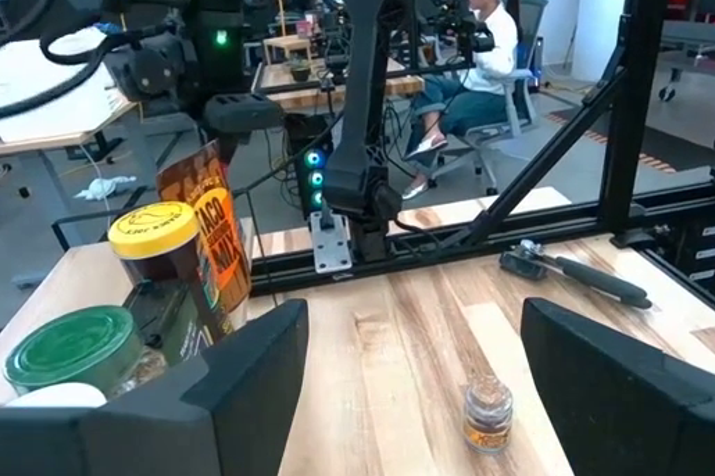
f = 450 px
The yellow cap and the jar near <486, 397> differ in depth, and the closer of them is the yellow cap.
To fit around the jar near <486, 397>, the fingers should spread 3.9 cm.
